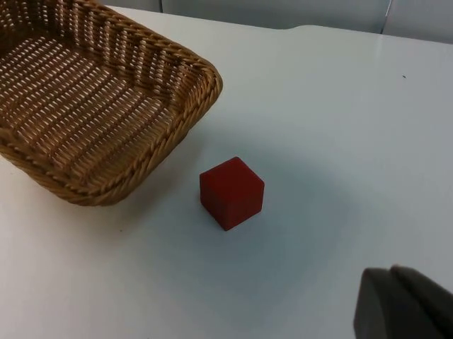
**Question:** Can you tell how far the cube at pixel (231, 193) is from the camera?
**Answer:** I'd estimate 17.3 in.

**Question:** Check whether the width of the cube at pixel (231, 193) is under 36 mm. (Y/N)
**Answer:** N

